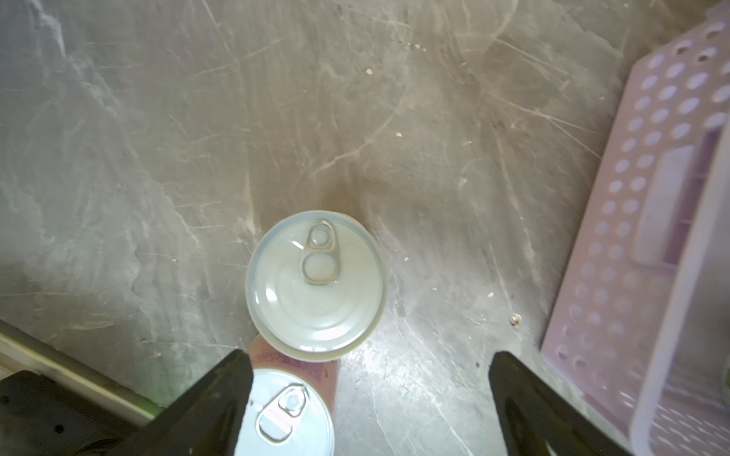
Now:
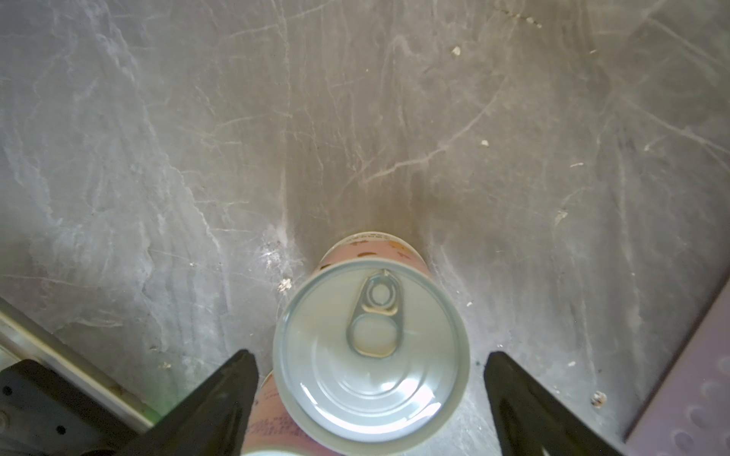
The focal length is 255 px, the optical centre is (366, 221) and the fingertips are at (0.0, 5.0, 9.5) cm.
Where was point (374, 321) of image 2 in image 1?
[318, 257]
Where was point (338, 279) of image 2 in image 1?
[288, 231]
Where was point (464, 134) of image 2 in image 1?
[383, 130]
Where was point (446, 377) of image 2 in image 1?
[375, 290]
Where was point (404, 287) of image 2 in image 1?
[337, 229]
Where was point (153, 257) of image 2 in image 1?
[140, 259]
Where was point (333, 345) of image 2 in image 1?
[290, 280]
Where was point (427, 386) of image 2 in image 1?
[363, 300]
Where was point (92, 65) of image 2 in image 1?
[79, 107]
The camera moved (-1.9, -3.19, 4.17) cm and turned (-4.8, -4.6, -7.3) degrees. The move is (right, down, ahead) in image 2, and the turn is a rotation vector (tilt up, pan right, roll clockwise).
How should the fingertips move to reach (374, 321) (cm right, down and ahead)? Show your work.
Same point in image 1: (318, 257)
Lens distortion: small
Corrected for the turn = (318, 257) rotated by (4.8, 4.6, 7.3) degrees = (336, 230)
Disparity in y = 230 - 321 = -91 px
Pixels from centre = 230 - 221 = 9 px
Depth = (focal length × move down - pixels from centre × move ahead) / disparity = (255 × (-3.19) - 9 × 4.17) / (-91) = (-813.45 - 37.53) / (-91) = -850.98 / (-91) = 9.4 cm
Right of the camera ≈ 0.3 cm
Down from the camera ≈ 3.4 cm
Offset = (right, down, depth) - fingertips = (0.3, 3.4, 9.4) - (0.0, 5.0, 9.5) = (0.3, -1.6, -0.1) cm
Between the fingers? maybe
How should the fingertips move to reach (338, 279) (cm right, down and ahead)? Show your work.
Same point in image 1: (288, 231)
Lens distortion: small
Corrected for the turn = (288, 231) rotated by (4.8, 4.6, 7.3) degrees = (310, 201)
Disparity in y = 201 - 279 = -78 px
Pixels from centre = 201 - 221 = -20 px
Depth = (focal length × move down - pixels from centre × move ahead) / disparity = (255 × (-3.19) - (-20) × 4.17) / (-78) = (-813.45 - (-83.4)) / (-78) = -730.05 / (-78) = 9.4 cm
Right of the camera = (x - centre x) × depth / focal length = (338 - 366) × 9.4 / 255 = -1.0 cm
Down from the camera = (y - centre y) × depth / focal length = (279 - 221) × 9.4 / 255 = 2.1 cm
Offset = (right, down, depth) - fingertips = (-1.0, 2.1, 9.4) - (0.0, 5.0, 9.5) = (-1.0, -2.9, -0.1) cm
Between the fingers? no
